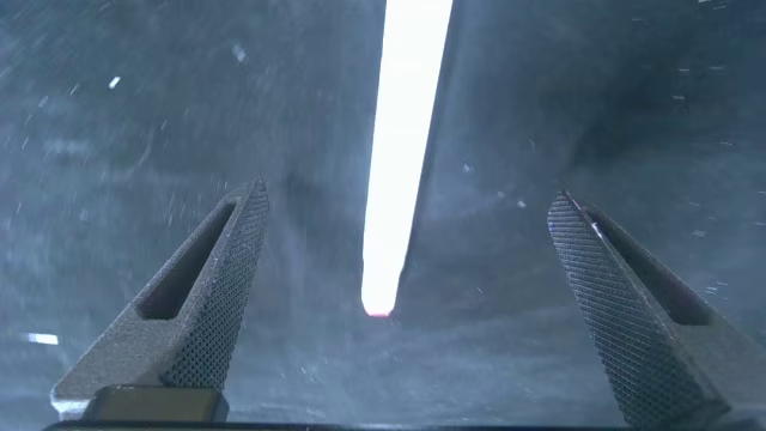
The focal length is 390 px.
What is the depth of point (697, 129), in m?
0.12
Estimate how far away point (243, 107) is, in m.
0.12
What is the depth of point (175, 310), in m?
0.08
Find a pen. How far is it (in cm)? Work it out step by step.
Pixel: (402, 156)
Edge pixels: (372, 154), (430, 160)
Size in the image = √((430 − 372)² + (160 − 154)²) = 58 px
True size ≈ 2.0 cm
Distance = focal length × true size ÷ size in the image = 390 × 2.0 ÷ 58 = 13.4 cm
